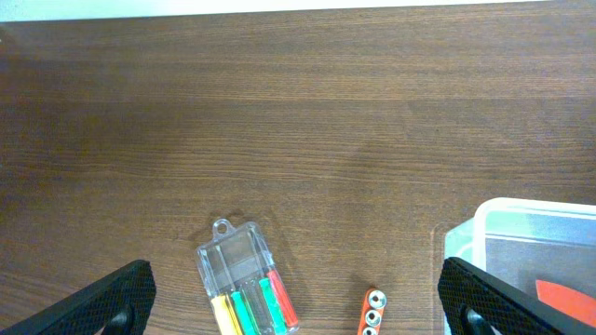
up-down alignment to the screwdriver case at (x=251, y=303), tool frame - 179 mm down
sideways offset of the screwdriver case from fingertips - 46 mm left
